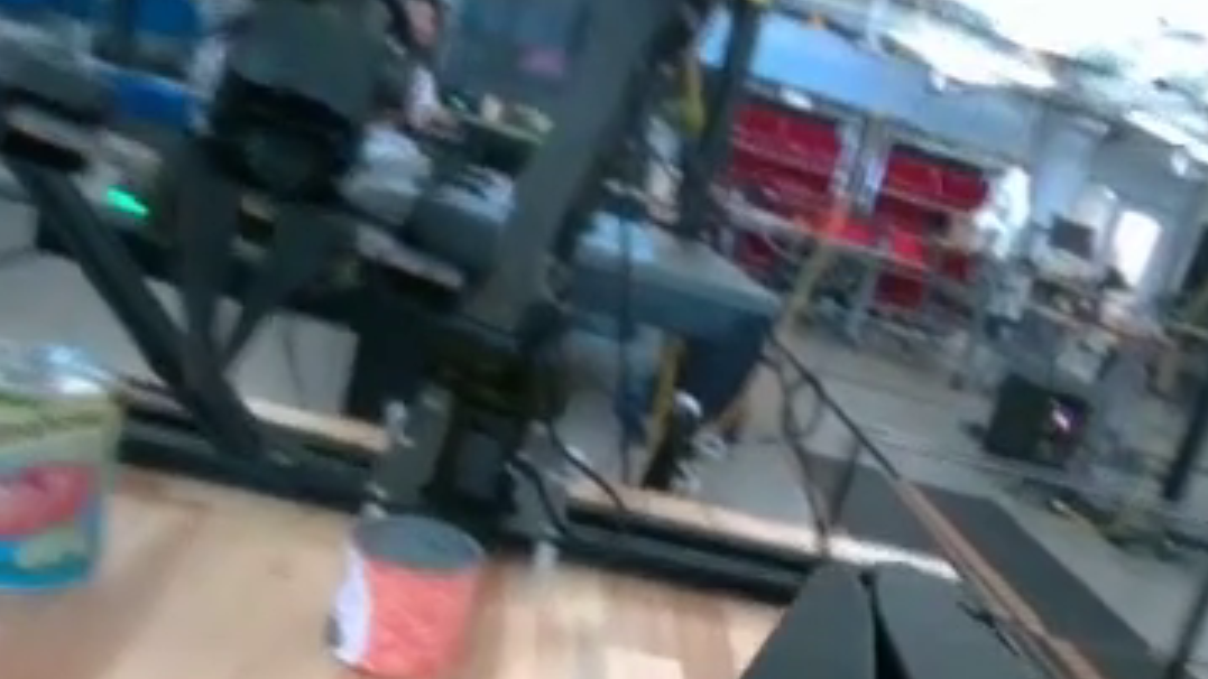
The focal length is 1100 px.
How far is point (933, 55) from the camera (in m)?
4.64
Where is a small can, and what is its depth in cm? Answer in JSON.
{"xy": [28, 408], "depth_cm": 47.6}
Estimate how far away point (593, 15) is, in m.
0.69
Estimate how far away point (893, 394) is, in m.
4.96
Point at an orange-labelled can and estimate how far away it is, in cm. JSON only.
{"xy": [408, 583], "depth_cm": 51.3}
